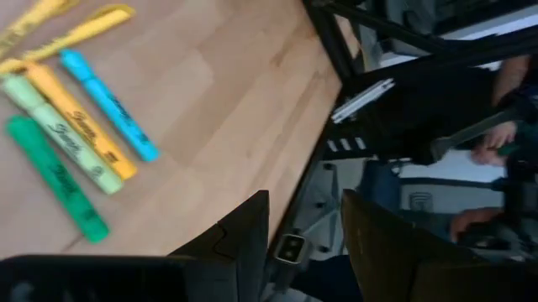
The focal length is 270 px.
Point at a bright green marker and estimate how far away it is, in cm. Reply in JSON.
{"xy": [25, 132], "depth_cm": 20.9}
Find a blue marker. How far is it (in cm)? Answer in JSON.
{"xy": [71, 58], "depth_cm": 23.7}
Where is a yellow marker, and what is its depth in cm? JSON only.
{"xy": [39, 75], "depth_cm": 21.9}
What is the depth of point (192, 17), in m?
0.350
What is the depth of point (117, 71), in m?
0.276
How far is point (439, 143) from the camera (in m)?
0.685
